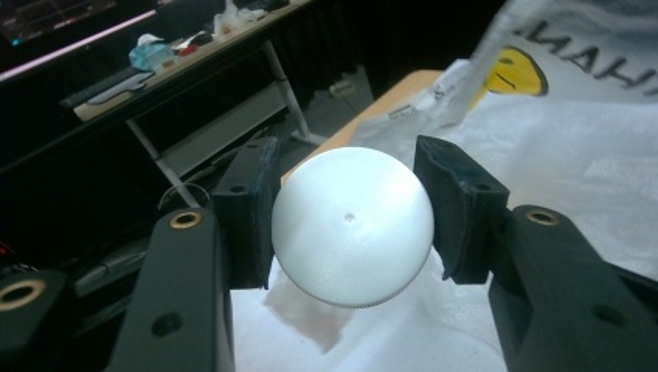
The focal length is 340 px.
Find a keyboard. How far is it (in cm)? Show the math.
Position in the image: (124, 81)
Edges: (62, 104), (150, 71)
Span in pixels = √((150 − 62)² + (104 − 71)²) = 94 px
True span ≈ 31.4 cm
Distance from the camera = focal length × true span ÷ span in pixels = 340 × 31.4 ÷ 94 = 113.6 cm
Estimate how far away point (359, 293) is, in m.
0.090
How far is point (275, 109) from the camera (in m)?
1.841
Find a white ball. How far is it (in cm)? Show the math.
Position in the image: (353, 220)
Edges: (352, 148), (352, 306)
Span in pixels = 306 − 148 = 158 px
True span ≈ 4.5 cm
Distance from the camera = focal length × true span ÷ span in pixels = 340 × 4.5 ÷ 158 = 9.7 cm
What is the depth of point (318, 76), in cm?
233.0
